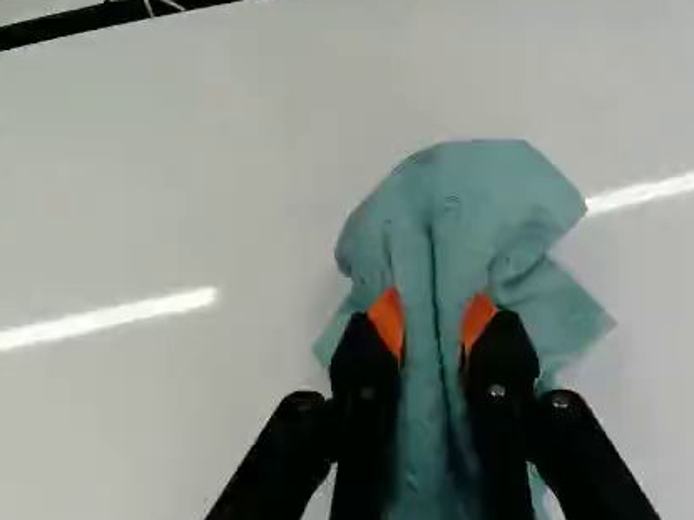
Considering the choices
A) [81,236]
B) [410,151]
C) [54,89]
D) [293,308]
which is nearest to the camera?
[293,308]

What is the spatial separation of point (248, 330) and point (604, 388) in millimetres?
219

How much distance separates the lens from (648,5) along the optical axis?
30.7 cm

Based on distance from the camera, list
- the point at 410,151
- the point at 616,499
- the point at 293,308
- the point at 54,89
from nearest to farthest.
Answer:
1. the point at 616,499
2. the point at 293,308
3. the point at 410,151
4. the point at 54,89

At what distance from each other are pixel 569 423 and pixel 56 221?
352 millimetres

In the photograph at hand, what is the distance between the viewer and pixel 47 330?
29.6cm

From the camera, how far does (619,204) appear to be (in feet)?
0.815

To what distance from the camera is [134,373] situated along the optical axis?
0.274 meters

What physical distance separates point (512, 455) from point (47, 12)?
530mm

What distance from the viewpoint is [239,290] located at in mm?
281

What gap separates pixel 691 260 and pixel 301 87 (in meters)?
0.321

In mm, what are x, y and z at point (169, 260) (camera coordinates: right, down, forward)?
(-115, -1, 299)

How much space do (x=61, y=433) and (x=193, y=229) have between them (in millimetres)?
137

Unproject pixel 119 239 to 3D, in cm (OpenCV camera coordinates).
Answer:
(-15.2, -1.5, 31.1)

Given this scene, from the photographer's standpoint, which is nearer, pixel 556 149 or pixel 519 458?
pixel 519 458

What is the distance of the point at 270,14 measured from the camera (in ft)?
1.231

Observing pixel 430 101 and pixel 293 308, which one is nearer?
pixel 293 308

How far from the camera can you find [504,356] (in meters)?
0.114

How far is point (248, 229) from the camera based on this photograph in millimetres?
296

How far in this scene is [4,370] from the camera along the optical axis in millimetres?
291

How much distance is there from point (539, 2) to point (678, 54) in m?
0.133

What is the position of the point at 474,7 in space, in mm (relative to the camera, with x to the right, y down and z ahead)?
(116, -235, 340)

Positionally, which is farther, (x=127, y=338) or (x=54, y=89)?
(x=54, y=89)
